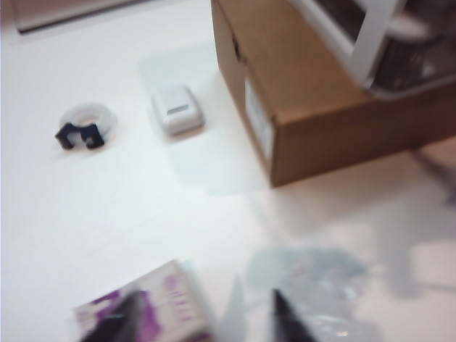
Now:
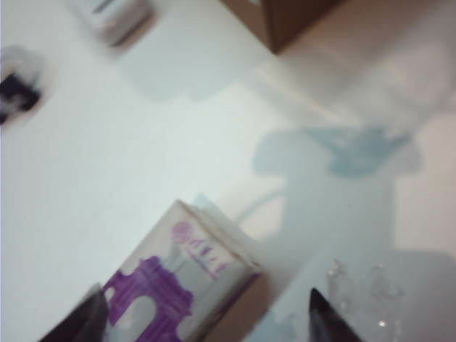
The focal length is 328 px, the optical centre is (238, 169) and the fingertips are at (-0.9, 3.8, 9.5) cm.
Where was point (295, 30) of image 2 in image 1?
[289, 179]
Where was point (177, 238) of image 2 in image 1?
[165, 286]
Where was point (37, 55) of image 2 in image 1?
[113, 116]
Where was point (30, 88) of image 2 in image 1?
[101, 137]
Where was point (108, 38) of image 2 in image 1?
[168, 130]
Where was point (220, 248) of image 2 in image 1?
[193, 305]
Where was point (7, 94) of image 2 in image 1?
[85, 135]
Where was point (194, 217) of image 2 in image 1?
[181, 276]
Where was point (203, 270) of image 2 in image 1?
[174, 315]
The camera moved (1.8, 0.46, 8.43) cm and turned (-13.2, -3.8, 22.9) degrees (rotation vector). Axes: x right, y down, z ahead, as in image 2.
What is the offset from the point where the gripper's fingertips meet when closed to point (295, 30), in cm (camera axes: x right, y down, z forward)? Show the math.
Same point in image 1: (289, 179)
Lens distortion: small
With the camera's turn undone = (289, 179) rotated by (13.2, 3.8, -22.9) degrees = (297, 78)
Shift in y = 78 − 30 = 48 px
Pixels from centre = 78 − 169 = -91 px
Depth = (focal length × move down − pixels from centre × move ahead) / shift = (328 × 0.46 − (-91) × 8.43) / 48 = (150.88 − (-767.13)) / 48 = 918.01 / 48 = 19.1 cm
Right of the camera = (x − centre x) × depth / focal length = (295 − 238) × 19.1 / 328 = 3.3 cm
Down from the camera = (y − centre y) × depth / focal length = (30 − 169) × 19.1 / 328 = -8.1 cm
From the fingertips = (right, down, depth) − fingertips = (3.3, -8.1, 19.1) − (-0.9, 3.8, 9.5) = (4.2, -11.9, 9.6) cm
Between the fingers? no
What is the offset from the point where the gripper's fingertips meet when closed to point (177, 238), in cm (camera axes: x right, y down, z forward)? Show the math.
Same point in image 1: (165, 286)
Lens distortion: small
With the camera's turn undone = (165, 286) rotated by (13.2, 3.8, -22.9) degrees = (224, 221)
Shift in x = 224 − 177 = 47 px
Pixels from centre = 224 − 238 = -14 px
Depth = (focal length × move right − pixels from centre × move ahead) / shift = (328 × 1.8 − (-14) × 8.43) / 47 = (590.4 − (-118.02)) / 47 = 708.42 / 47 = 15.1 cm
Right of the camera = (x − centre x) × depth / focal length = (177 − 238) × 15.1 / 328 = -2.8 cm
Down from the camera = (y − centre y) × depth / focal length = (238 − 169) × 15.1 / 328 = 3.2 cm
From the fingertips = (right, down, depth) − fingertips = (-2.8, 3.2, 15.1) − (-0.9, 3.8, 9.5) = (-1.9, -0.6, 5.6) cm
Between the fingers? no
